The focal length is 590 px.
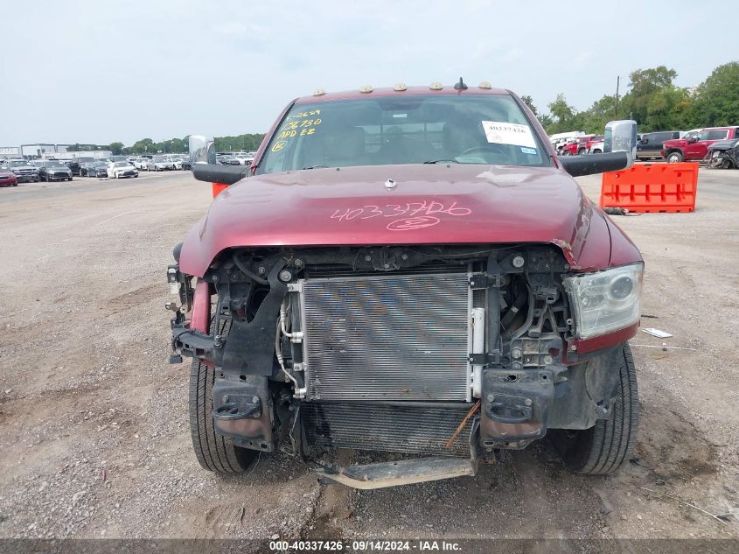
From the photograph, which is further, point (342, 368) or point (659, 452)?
point (659, 452)

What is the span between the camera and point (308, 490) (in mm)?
2971

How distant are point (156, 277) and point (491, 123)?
5.48 meters

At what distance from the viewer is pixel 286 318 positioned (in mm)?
2410

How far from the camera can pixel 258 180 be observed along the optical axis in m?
3.09

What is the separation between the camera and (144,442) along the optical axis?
11.5 ft

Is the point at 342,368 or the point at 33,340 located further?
the point at 33,340

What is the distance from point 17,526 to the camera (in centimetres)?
274

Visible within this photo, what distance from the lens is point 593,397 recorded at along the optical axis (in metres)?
2.51

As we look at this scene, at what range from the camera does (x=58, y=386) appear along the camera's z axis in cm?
429

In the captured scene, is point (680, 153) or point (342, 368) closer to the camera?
point (342, 368)

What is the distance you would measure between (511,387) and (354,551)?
1015 millimetres

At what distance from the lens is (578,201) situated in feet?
8.26

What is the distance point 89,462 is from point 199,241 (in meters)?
1.62

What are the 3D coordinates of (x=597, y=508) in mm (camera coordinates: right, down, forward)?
(1085, 1098, 2793)

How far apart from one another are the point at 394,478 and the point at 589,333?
3.36 feet

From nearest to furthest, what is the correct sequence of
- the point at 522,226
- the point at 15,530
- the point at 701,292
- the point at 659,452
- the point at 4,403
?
the point at 522,226 < the point at 15,530 < the point at 659,452 < the point at 4,403 < the point at 701,292

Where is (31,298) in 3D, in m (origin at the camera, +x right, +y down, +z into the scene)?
(-3.92, 0.25, 6.80)

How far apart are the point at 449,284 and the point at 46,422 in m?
2.93

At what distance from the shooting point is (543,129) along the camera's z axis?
12.5ft

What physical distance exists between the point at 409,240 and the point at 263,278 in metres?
0.63

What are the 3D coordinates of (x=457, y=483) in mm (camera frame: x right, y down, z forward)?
(456, 1064, 3029)

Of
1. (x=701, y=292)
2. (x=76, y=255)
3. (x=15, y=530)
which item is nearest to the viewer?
(x=15, y=530)
